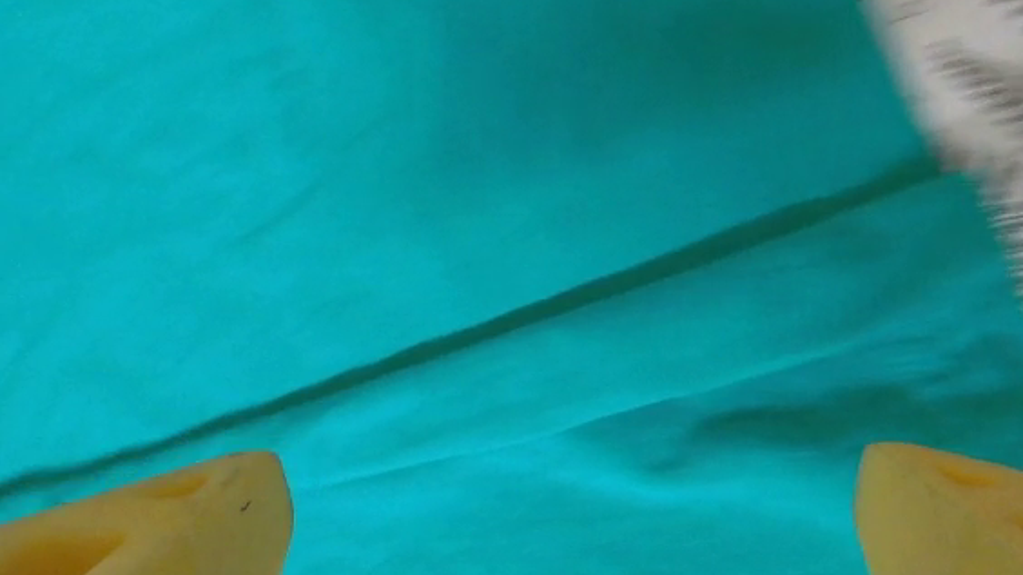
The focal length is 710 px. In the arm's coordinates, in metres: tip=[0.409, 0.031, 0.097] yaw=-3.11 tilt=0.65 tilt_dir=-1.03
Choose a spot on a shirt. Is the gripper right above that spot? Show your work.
Shirt: pixel (523, 140)
Where the gripper would land: (686, 397)
Error right in the picture ≈ -0.040 m
Error up in the picture ≈ 0.065 m
Picture right, in the arm's axes = (cos(yaw), sin(yaw)) = (cos(-3.11), sin(-3.11)) = (-1.000, -0.032)
Picture up, in the arm's axes = (-sin(yaw), cos(yaw)) = (0.032, -1.000)
Move = error right × picture right + error up × picture up = -0.040 × (-1.000, -0.032) + 0.065 × (0.032, -1.000) = (0.042, -0.064) m
New position = tip + move = (0.409, 0.031) + (0.042, -0.064) = (0.451, -0.033) m
Length of the move = √(0.042² + (-0.064)²) = 0.077 m
Lined up (within 0.02 m)? 0.077 ≥ 0.02, so no
